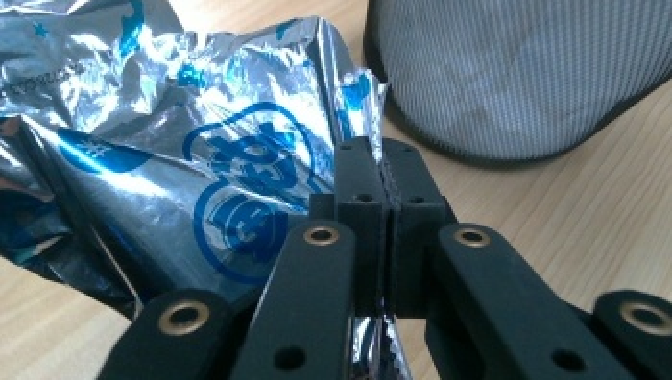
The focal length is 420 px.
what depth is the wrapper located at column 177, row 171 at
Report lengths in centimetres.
From where the picture was taken, the wrapper located at column 177, row 171 is about 11.2 centimetres away.
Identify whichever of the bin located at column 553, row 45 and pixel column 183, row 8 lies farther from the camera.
Comparing pixel column 183, row 8 and the bin located at column 553, row 45, the more distant object is pixel column 183, row 8.
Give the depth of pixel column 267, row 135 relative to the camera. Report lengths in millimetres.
The camera is separated from pixel column 267, row 135 by 133 millimetres.
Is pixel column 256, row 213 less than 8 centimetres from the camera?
No
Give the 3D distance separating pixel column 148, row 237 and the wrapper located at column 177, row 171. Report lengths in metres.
The wrapper located at column 177, row 171 lies at a distance from pixel column 148, row 237 of about 0.018 metres.
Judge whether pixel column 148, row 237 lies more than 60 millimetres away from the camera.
Yes
